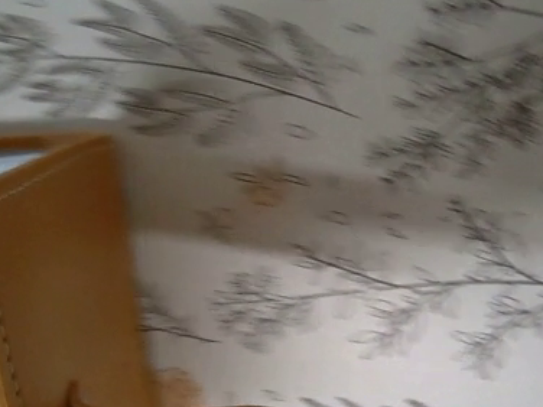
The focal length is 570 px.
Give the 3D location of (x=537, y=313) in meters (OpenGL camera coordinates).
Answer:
(0.065, -0.027, -0.135)

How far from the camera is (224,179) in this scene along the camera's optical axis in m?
0.15

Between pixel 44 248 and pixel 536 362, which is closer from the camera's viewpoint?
pixel 44 248

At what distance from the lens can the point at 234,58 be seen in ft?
0.46

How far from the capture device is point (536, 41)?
12.3 centimetres

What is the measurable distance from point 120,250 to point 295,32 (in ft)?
0.24

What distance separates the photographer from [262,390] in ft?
0.52

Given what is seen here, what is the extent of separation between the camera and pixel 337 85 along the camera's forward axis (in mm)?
136

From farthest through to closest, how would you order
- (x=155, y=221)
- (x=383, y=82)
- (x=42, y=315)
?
1. (x=155, y=221)
2. (x=383, y=82)
3. (x=42, y=315)

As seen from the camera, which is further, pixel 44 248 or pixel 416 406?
pixel 416 406

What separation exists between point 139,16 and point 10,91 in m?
0.04

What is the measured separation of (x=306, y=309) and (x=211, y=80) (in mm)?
64

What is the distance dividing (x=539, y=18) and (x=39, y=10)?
0.400 feet

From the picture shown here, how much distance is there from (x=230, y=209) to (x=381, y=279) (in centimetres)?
4.3

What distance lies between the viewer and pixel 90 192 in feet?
0.45

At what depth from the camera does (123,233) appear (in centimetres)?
15.5

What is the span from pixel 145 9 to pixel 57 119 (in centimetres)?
3.9

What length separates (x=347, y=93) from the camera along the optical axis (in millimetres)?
136

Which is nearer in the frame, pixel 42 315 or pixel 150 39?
pixel 42 315

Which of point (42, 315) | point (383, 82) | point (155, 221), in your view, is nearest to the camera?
point (42, 315)

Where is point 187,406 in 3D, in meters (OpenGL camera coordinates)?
(-0.025, -0.061, -0.165)

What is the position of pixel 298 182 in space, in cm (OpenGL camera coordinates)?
(0.7, 0.5, -14.3)

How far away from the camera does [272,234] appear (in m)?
0.15
